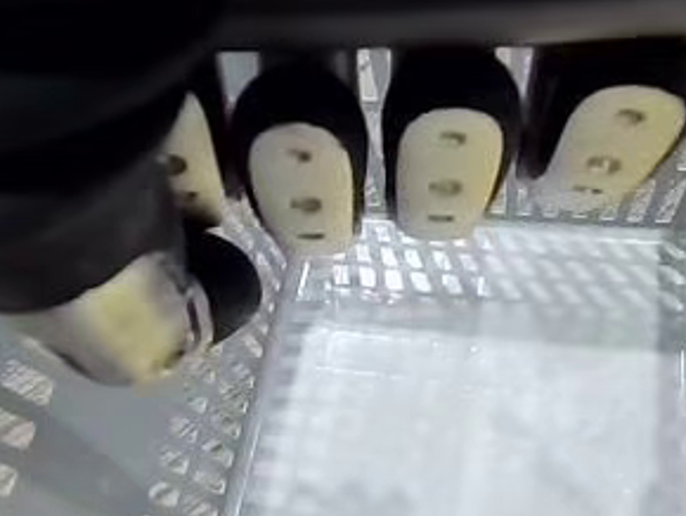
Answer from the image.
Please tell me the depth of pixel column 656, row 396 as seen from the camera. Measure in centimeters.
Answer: 34.5
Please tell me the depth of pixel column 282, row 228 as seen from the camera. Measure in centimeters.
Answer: 10.6
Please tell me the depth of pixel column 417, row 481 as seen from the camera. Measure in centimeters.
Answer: 34.3
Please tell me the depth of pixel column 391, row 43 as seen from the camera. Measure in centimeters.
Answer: 7.4
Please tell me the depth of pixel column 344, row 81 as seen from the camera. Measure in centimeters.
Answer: 8.7
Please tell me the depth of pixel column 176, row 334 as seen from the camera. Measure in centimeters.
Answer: 9.5
